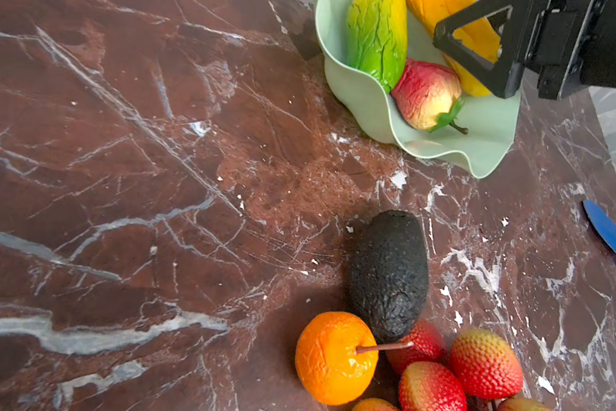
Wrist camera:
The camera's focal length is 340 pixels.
Need the farther of the orange @ (x=335, y=357) and the red strawberry @ (x=425, y=94) from the camera.
=> The red strawberry
